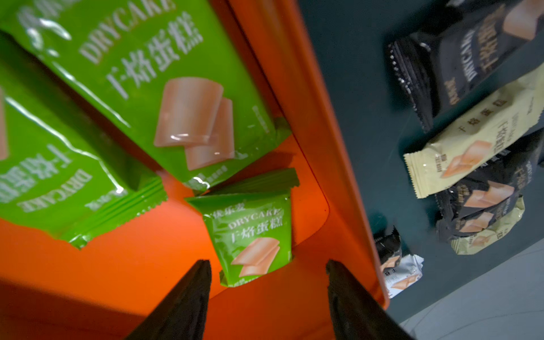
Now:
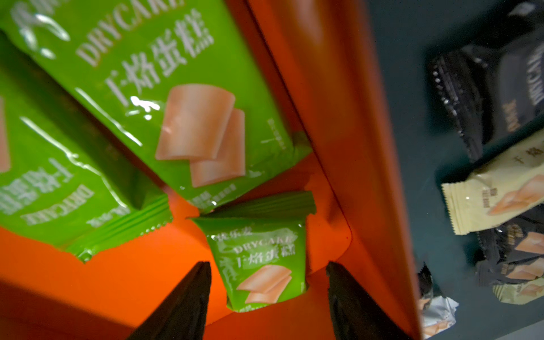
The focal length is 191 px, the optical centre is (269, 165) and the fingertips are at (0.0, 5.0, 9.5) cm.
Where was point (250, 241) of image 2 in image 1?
[243, 216]
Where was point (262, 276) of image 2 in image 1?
[254, 249]
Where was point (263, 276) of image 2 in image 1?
[255, 249]
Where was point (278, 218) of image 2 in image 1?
[267, 193]
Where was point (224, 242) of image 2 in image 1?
[220, 219]
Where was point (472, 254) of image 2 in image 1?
[433, 215]
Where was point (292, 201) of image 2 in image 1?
[278, 177]
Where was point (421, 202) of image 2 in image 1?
[388, 172]
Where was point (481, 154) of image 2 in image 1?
[432, 125]
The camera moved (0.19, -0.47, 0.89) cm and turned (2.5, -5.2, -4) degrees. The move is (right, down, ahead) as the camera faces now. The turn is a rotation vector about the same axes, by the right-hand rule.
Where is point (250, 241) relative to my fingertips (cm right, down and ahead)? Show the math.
In image 1: (243, 216)
Lens distortion: small
With the camera's turn undone = (243, 216) rotated by (-2.5, 5.2, 4) degrees = (256, 223)
Parallax in y = 223 - 241 = -18 px
Pixels from centre = 223 - 165 = 58 px
Depth = (focal length · move down - pixels from centre · move ahead) / parallax = (191 · (-0.47) - 58 · 0.89) / (-18) = (-89.77 - 51.62) / (-18) = -141.39 / (-18) = 7.9 cm
Right of the camera ≈ -0.8 cm
Down from the camera ≈ 2.9 cm
From the fingertips = (right, down, depth) - fingertips = (-0.8, 2.9, 7.9) - (0.0, 5.0, 9.5) = (-0.8, -2.1, -1.6) cm
Between the fingers? no
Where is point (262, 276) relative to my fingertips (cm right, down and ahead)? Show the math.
In image 1: (254, 249)
Lens distortion: small
With the camera's turn undone = (254, 249) rotated by (-2.5, 5.2, 4) degrees = (265, 258)
Parallax in y = 258 - 276 = -18 px
Pixels from centre = 258 - 165 = 93 px
Depth = (focal length · move down - pixels from centre · move ahead) / parallax = (191 · (-0.47) - 93 · 0.89) / (-18) = (-89.77 - 82.77) / (-18) = -172.54 / (-18) = 9.6 cm
Right of the camera ≈ -0.3 cm
Down from the camera ≈ 5.2 cm
From the fingertips = (right, down, depth) - fingertips = (-0.3, 5.2, 9.6) - (0.0, 5.0, 9.5) = (-0.3, 0.2, 0.1) cm
Between the fingers? yes
